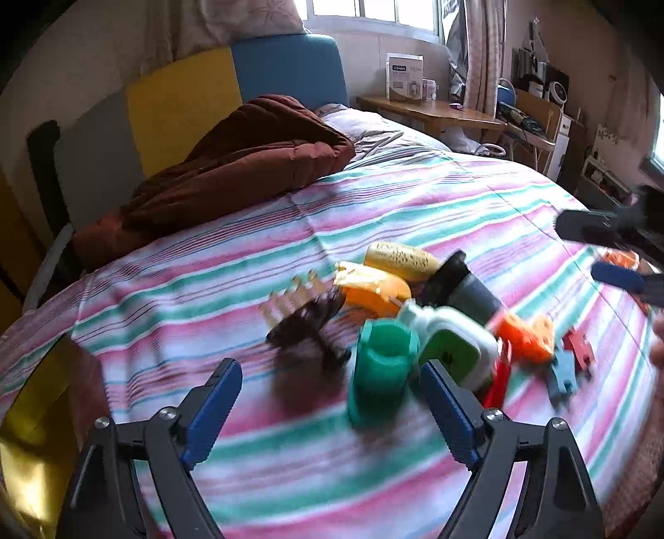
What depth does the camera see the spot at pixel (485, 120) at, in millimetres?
749 millimetres
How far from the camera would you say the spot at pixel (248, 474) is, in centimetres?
13.0 centimetres
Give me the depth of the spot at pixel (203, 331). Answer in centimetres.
20.6 centimetres
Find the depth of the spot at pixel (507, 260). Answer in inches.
9.8 inches
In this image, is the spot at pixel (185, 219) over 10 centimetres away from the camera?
Yes
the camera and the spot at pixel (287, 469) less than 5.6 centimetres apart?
No
